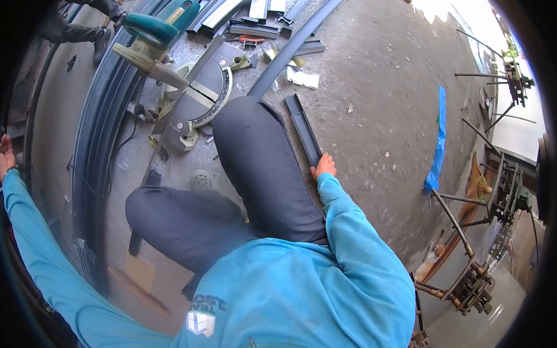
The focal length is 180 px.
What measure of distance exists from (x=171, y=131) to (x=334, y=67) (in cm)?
73.9

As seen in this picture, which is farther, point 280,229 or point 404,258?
point 404,258

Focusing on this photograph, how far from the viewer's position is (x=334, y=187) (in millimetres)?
544

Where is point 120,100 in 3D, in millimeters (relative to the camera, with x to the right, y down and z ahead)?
(-681, -330, 510)

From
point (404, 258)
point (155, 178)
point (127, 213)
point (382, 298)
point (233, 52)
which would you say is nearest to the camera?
point (382, 298)

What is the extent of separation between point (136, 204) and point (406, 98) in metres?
1.192

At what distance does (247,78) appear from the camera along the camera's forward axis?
66.3 centimetres

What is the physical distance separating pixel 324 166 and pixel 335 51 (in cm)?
54.0

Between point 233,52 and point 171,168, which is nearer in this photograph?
point 233,52

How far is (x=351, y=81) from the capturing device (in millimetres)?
694

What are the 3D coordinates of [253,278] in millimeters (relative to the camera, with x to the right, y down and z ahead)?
(-42, 178, 270)

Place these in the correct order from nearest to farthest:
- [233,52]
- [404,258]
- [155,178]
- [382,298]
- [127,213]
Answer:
[382,298]
[127,213]
[233,52]
[155,178]
[404,258]

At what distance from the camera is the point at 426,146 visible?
0.799m

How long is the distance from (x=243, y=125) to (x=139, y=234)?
35.8cm

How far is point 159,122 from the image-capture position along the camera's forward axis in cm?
55.9

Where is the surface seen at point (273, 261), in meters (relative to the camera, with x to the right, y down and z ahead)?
(-0.008, 0.165, 0.313)

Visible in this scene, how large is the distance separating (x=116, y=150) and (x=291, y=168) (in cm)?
92.3

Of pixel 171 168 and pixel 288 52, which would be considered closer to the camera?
pixel 288 52

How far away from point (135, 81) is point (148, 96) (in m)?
0.112

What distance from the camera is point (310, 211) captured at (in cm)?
39.7

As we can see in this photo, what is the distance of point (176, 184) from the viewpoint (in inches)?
28.70

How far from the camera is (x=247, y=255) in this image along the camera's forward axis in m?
0.359

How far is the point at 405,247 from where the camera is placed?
0.971 meters
